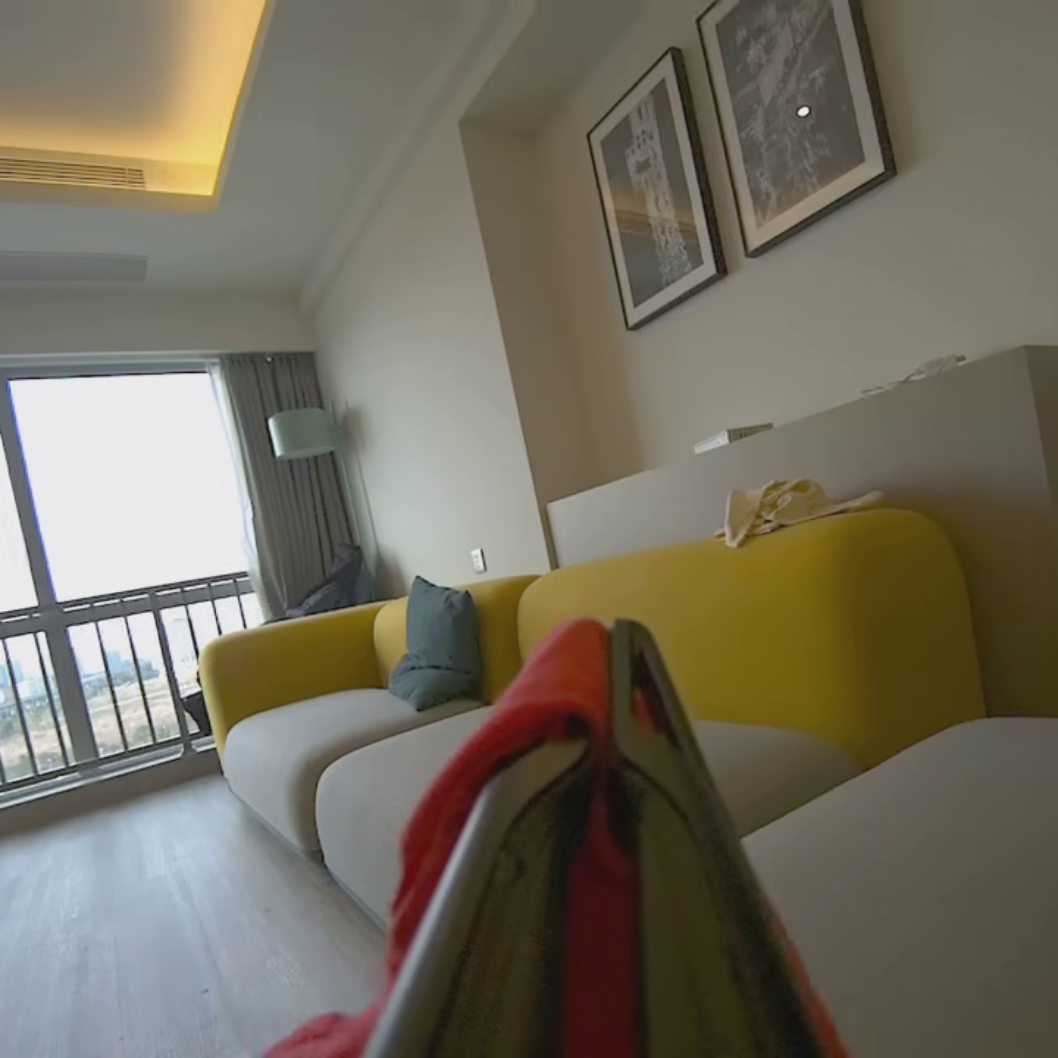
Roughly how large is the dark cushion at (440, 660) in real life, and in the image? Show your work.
Actual size ≈ 31.6 cm
Endpoints: (429, 707), (457, 590)
Size in the image = √((457 - 429)² + (707 - 590)²) = 120 px
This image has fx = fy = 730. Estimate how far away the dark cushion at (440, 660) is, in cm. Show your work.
Depth = focal length × actual size / size in the image = 730 × 31.6 / 120 = 192.2 cm
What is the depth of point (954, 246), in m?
1.41
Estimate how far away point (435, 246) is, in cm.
253.1
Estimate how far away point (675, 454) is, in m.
2.13
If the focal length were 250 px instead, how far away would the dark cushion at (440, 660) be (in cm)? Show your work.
Depth = focal length × actual size / size in the image = 250 × 31.6 / 120 = 65.8 cm
